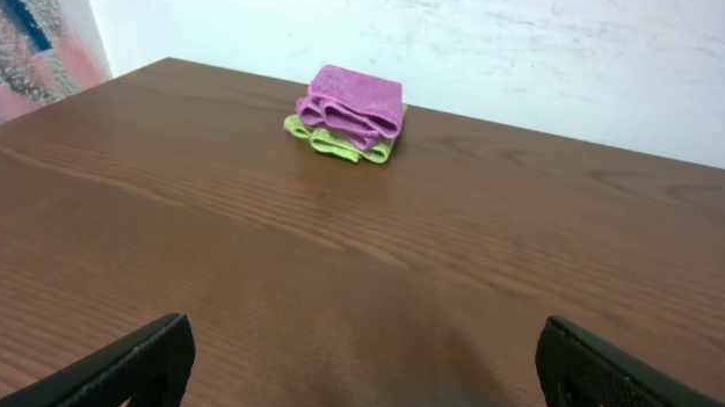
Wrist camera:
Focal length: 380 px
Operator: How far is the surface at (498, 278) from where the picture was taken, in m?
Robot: That's 0.328m.
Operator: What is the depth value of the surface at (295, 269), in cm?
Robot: About 31.6cm from the camera.
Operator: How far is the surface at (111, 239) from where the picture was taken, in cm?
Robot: 32.2cm, roughly.
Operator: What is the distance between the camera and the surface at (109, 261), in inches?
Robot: 12.0in or so.
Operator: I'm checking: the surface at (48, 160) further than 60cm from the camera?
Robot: No
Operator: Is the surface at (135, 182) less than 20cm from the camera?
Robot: No
